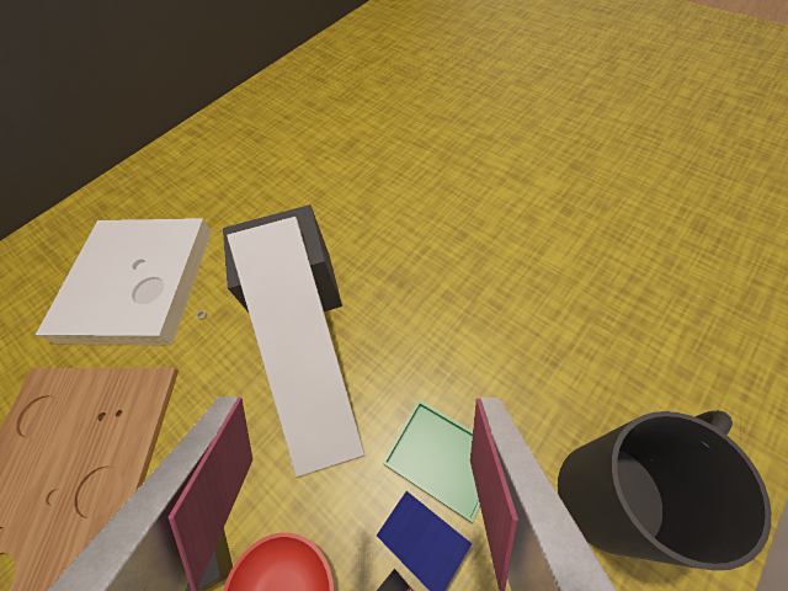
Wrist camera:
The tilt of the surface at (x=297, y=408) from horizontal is 29°.
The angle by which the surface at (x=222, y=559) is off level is 89°.
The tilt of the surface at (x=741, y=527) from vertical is 0°.
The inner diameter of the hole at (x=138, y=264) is 0.6 inches.
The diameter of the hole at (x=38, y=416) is 1.6 inches.
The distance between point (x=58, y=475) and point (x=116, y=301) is 6.8 inches.
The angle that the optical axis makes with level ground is 60°.
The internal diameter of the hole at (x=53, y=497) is 0.5 inches.
